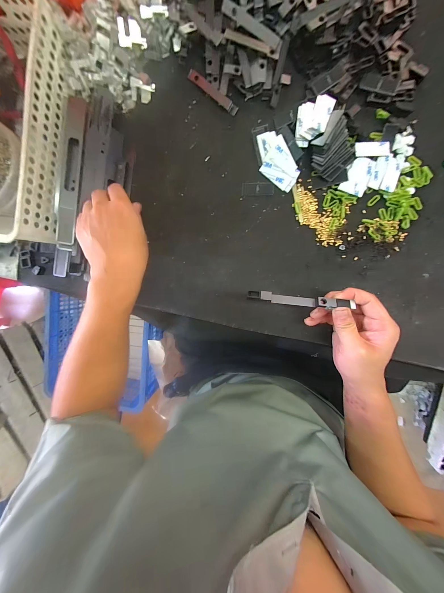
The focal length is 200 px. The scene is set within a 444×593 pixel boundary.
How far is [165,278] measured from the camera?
35.1 cm

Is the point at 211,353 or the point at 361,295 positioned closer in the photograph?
the point at 361,295

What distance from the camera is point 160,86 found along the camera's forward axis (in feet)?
1.081

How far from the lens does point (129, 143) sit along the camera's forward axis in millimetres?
341

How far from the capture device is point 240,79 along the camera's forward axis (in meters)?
0.308

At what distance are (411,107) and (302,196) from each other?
18.1cm

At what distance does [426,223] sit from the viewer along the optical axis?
0.983ft

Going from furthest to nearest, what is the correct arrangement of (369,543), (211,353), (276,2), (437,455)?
1. (437,455)
2. (211,353)
3. (276,2)
4. (369,543)

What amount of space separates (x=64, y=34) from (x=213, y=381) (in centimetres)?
62.0

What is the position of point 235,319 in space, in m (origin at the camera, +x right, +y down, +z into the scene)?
(0.022, 0.039, 0.343)

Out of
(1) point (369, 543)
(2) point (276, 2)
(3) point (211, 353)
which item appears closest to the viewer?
(1) point (369, 543)

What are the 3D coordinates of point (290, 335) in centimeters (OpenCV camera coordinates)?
(11.2, 6.3, 33.0)

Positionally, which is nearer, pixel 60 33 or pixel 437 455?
pixel 60 33

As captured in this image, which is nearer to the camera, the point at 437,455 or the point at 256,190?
the point at 256,190

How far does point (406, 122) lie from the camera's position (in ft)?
0.951

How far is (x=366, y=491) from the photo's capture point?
0.832ft

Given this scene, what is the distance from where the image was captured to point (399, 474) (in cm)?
27.7

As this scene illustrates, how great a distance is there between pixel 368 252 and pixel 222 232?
0.228m

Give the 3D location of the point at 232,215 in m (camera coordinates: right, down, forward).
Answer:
(0.017, -0.134, 0.335)

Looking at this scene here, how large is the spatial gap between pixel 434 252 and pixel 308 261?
18.0 centimetres

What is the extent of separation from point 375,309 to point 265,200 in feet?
0.725

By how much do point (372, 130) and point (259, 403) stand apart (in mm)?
465

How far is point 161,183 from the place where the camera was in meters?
0.345
